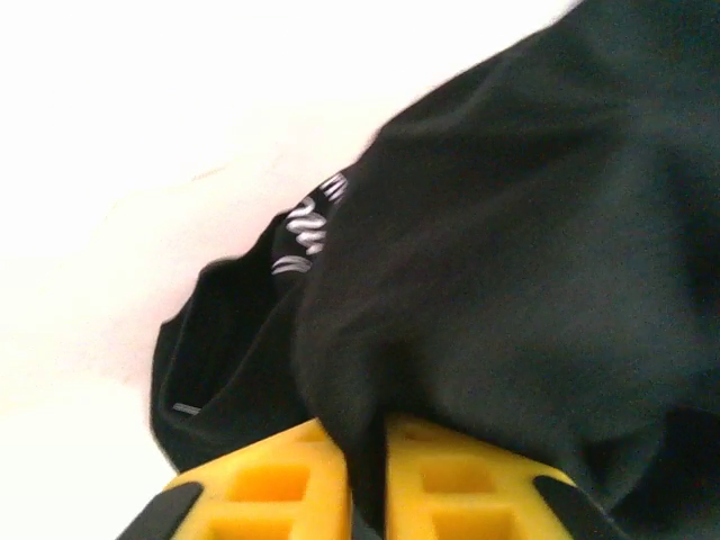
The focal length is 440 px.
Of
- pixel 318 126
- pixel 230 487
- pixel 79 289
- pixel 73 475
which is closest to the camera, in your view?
pixel 230 487

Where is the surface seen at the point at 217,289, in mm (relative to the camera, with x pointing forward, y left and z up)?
(213, 69, -10)

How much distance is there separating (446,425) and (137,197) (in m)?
0.240

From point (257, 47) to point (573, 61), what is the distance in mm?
307

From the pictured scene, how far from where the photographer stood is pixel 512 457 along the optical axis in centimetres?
7.0

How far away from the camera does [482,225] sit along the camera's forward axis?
0.253 feet

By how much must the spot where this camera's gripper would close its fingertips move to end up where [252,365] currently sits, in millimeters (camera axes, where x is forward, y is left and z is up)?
(90, 46, -5)

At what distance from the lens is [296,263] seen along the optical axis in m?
0.217

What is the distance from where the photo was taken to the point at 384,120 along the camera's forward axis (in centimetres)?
33.7

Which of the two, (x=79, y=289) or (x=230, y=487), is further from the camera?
(x=79, y=289)

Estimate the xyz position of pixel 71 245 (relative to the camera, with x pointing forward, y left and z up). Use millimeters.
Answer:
(235, 155, 13)

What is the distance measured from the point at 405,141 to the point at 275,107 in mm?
252

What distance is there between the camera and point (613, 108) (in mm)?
73

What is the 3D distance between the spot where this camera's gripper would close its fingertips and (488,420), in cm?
2.9

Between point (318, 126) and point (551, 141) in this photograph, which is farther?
point (318, 126)

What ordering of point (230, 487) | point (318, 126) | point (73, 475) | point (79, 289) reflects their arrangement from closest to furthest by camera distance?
point (230, 487)
point (73, 475)
point (79, 289)
point (318, 126)

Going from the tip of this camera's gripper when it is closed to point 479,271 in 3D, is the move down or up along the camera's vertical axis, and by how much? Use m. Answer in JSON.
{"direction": "up", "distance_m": 0.034}

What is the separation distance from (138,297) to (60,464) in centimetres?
8.3

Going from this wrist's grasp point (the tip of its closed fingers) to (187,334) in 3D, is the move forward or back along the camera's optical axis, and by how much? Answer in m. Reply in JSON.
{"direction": "forward", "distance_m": 0.108}

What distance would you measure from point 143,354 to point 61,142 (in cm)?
14.0

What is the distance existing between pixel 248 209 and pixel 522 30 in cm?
35.0

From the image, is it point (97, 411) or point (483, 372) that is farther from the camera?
point (97, 411)

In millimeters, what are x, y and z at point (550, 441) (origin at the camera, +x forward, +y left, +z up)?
(77, -33, -30)

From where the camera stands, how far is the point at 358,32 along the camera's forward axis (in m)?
0.370

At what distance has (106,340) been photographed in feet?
0.725

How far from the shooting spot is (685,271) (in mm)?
75

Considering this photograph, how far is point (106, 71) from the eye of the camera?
0.286 metres
